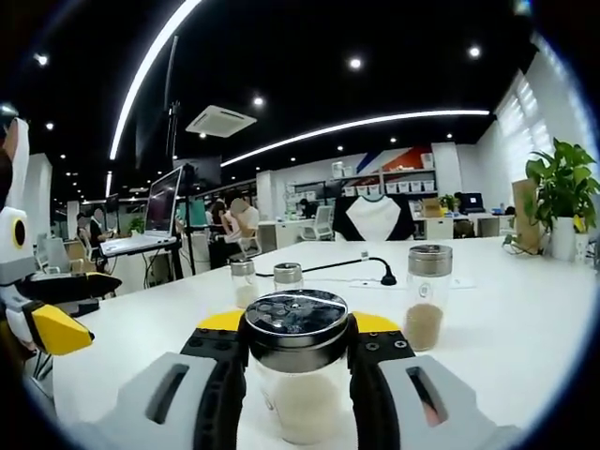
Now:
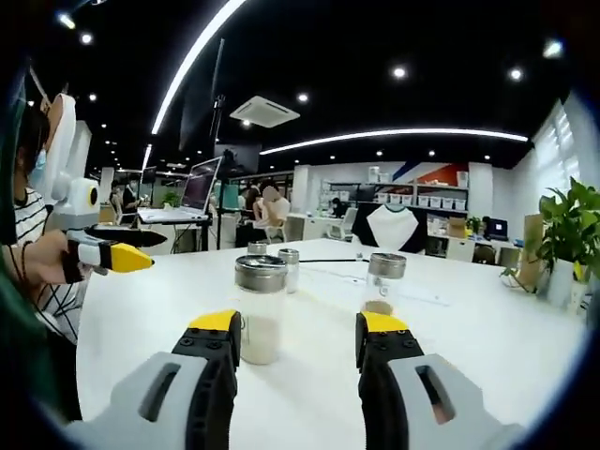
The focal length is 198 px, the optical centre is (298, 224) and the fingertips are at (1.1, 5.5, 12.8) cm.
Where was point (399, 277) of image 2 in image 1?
[448, 272]
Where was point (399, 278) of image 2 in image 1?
[448, 274]
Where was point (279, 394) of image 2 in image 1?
out of view
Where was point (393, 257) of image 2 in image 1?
[433, 249]
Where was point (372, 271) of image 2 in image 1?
[416, 271]
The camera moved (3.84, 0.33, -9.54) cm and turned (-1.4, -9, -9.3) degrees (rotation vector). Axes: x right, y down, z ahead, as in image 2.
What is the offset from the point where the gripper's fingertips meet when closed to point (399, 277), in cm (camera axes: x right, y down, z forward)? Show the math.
Same point in image 1: (448, 272)
Lens distortion: too large to triangulate
Depth by eye ~ 23.2 cm
Right of the camera ~ 13.3 cm
Down from the camera ~ 7.0 cm
From the fingertips = (right, down, depth) - fingertips = (13.3, 7.0, 23.2) - (1.1, 5.5, 12.8) = (12.2, 1.5, 10.4) cm
Would closing now pinch that exact spot? no
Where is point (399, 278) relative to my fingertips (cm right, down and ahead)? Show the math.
Same point in image 1: (448, 274)
Lens distortion: too large to triangulate
Depth by eye ~ 23.3 cm
Right of the camera ~ 13.5 cm
Down from the camera ~ 7.3 cm
From the fingertips = (right, down, depth) - fingertips = (13.5, 7.3, 23.3) - (1.1, 5.5, 12.8) = (12.4, 1.8, 10.5) cm
Would closing now pinch that exact spot? no
